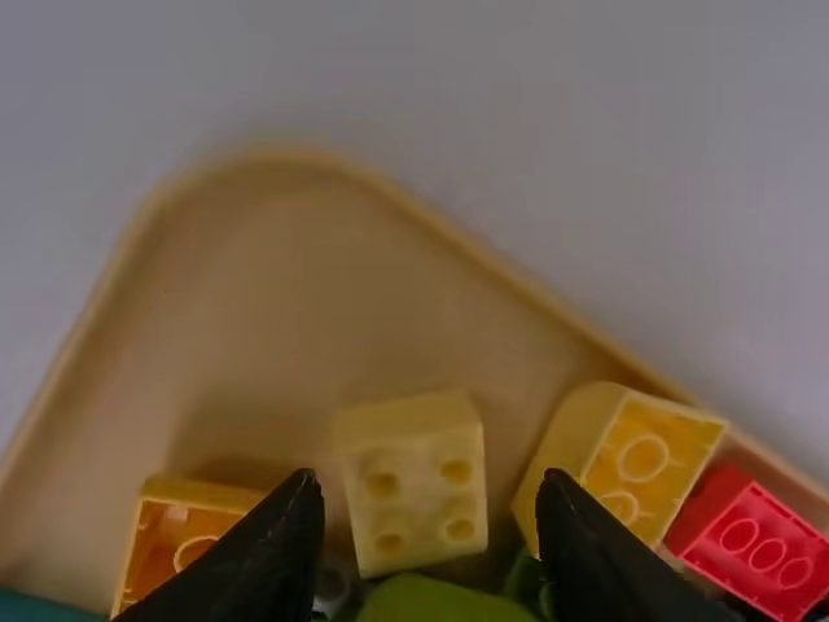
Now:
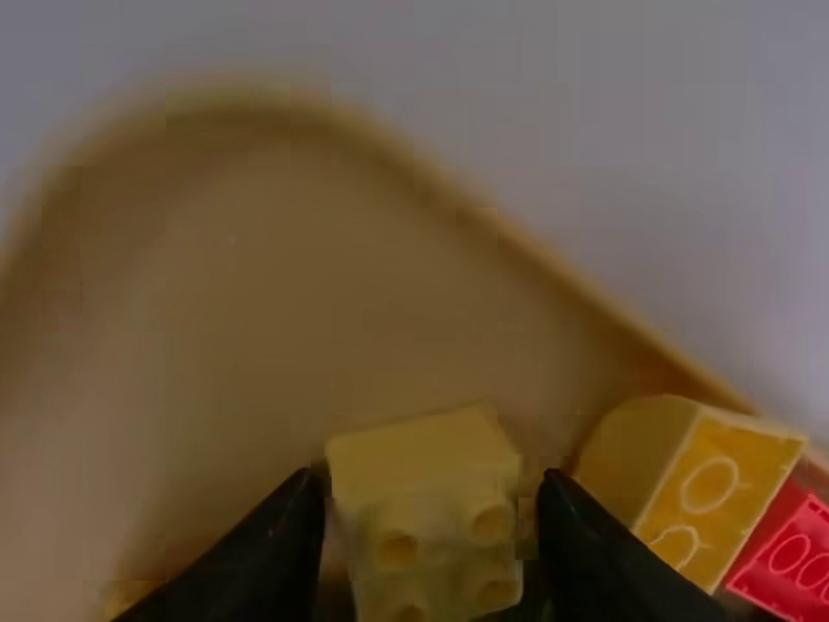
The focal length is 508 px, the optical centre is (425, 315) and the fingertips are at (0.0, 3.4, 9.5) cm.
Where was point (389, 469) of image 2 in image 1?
[380, 427]
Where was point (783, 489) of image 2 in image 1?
[711, 467]
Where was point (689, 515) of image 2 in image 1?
[627, 482]
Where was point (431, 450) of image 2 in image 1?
[413, 415]
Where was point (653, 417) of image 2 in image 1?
[594, 400]
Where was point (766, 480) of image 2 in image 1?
[693, 458]
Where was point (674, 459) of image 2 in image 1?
[605, 431]
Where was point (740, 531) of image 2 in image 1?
[673, 501]
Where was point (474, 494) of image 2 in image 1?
[446, 451]
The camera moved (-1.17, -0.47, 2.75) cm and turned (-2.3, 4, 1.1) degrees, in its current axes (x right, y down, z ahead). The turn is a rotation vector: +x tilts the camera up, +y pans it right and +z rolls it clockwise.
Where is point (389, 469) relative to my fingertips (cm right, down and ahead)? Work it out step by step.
In image 1: (380, 427)
Lens distortion: small
With the camera's turn undone = (380, 427) rotated by (2.3, -4, -1.1) degrees = (346, 408)
Parallax in y = 408 - 469 = -61 px
Pixels from centre = 408 - 315 = 93 px
Depth = (focal length * move down - pixels from centre * move ahead) / parallax = (508 * (-0.47) - 93 * 2.75) / (-61) = (-238.76 - 255.75) / (-61) = -494.51 / (-61) = 8.1 cm
Right of the camera = (x - centre x) * depth / focal length = (389 - 425) * 8.1 / 508 = -0.6 cm
Down from the camera = (y - centre y) * depth / focal length = (469 - 315) * 8.1 / 508 = 2.5 cm
From the fingertips = (right, down, depth) - fingertips = (-0.6, 2.5, 8.1) - (0.0, 3.4, 9.5) = (-0.6, -0.9, -1.4) cm
Between the fingers? maybe
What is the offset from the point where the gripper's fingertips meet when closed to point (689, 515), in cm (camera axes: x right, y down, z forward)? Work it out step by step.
In image 1: (627, 482)
Lens distortion: small
With the camera's turn undone = (627, 482) rotated by (2.3, -4, -1.1) degrees = (588, 452)
Parallax in x = 588 - 689 = -101 px
Pixels from centre = 588 - 425 = 163 px
Depth = (focal length * move right - pixels from centre * move ahead) / parallax = (508 * (-1.17) - 163 * 2.75) / (-101) = (-594.36 - 448.25) / (-101) = -1042.61 / (-101) = 10.3 cm
Right of the camera = (x - centre x) * depth / focal length = (689 - 425) * 10.3 / 508 = 5.4 cm
Down from the camera = (y - centre y) * depth / focal length = (515 - 315) * 10.3 / 508 = 4.1 cm
From the fingertips = (right, down, depth) - fingertips = (5.4, 4.1, 10.3) - (0.0, 3.4, 9.5) = (5.4, 0.7, 0.8) cm
Between the fingers? no
